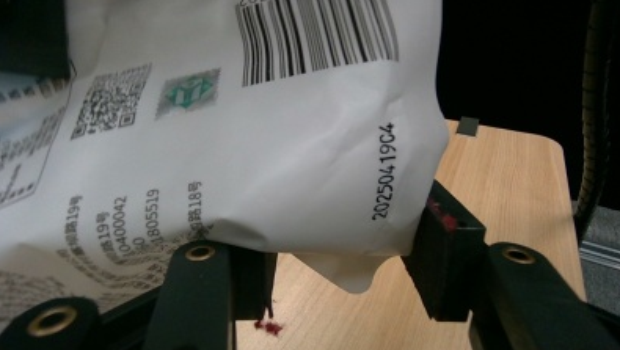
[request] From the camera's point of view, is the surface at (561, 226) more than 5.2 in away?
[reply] yes
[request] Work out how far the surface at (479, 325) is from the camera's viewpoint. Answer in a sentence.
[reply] The camera depth at the surface at (479, 325) is 2.8 in.
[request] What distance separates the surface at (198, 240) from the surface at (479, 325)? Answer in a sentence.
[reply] Measured point to point, the surface at (198, 240) and the surface at (479, 325) are 2.4 in apart.
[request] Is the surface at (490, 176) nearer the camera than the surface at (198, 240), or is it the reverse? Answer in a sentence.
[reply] Of the two, the surface at (490, 176) and the surface at (198, 240), the one nearest the camera is the surface at (198, 240).
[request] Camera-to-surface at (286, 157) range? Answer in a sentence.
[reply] Along the camera's viewing axis, the surface at (286, 157) is 2.4 in out.
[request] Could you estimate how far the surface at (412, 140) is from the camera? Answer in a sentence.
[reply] The camera is separated from the surface at (412, 140) by 2.5 in.
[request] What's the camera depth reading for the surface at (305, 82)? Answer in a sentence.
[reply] Relative to the camera, the surface at (305, 82) sits at a depth of 2.6 in.
